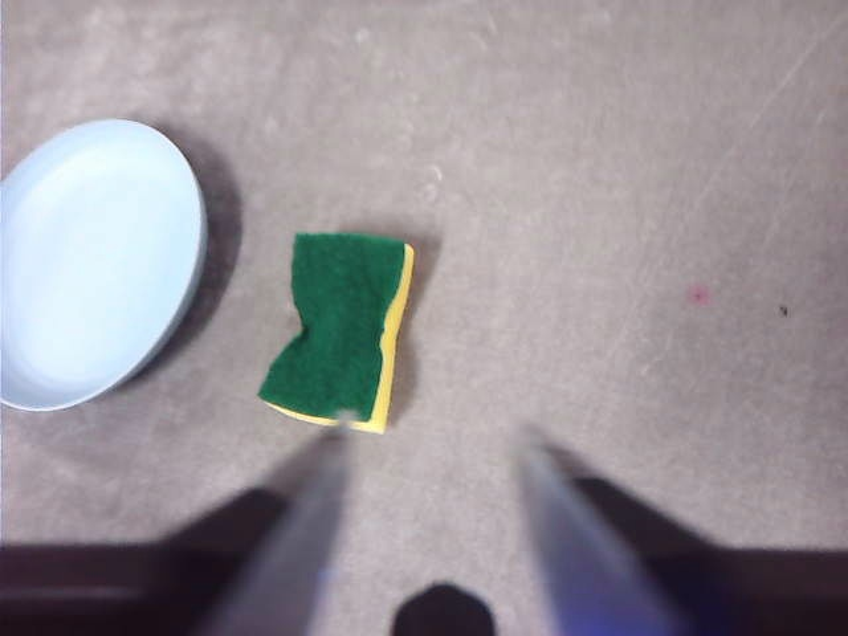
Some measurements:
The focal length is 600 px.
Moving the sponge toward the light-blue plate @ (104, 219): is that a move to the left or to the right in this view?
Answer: Left
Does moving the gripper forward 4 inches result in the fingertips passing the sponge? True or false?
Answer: False
